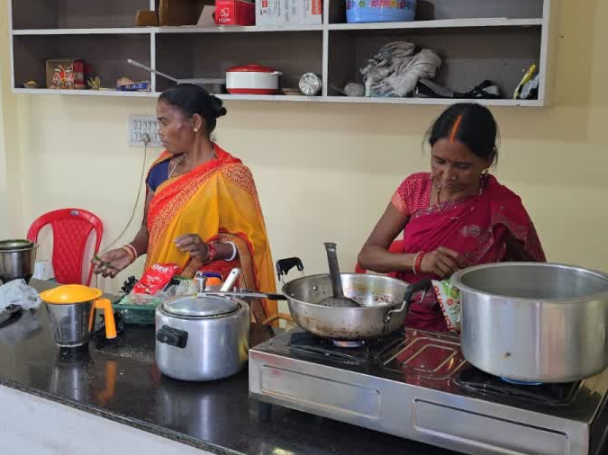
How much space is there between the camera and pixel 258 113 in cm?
297

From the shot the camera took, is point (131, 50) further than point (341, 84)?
Yes

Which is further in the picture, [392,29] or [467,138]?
[392,29]

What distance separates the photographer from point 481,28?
235cm

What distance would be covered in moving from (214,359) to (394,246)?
40.0 inches

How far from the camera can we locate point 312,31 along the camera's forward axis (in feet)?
8.68

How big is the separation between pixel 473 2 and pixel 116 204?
1.86m

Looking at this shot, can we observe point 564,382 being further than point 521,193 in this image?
No

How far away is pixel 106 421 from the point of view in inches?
54.2

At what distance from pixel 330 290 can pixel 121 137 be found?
7.05 feet

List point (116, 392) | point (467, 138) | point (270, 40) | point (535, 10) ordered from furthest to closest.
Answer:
1. point (270, 40)
2. point (535, 10)
3. point (467, 138)
4. point (116, 392)

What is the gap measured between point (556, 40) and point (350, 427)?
5.31ft

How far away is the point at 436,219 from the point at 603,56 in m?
0.89

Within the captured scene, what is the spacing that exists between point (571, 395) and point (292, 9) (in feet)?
6.15

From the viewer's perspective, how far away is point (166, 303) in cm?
146

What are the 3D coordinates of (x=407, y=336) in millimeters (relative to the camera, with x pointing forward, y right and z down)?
(1342, 194, 204)

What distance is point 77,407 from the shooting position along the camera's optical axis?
4.59 ft

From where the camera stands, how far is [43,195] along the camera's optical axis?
360 cm

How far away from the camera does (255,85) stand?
8.74ft

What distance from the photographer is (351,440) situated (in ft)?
3.98

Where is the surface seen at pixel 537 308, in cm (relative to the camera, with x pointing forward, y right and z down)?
(100, 33, 11)

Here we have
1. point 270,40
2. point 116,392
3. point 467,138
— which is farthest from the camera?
point 270,40

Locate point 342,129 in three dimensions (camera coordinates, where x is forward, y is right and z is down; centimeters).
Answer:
(280, 15, -38)
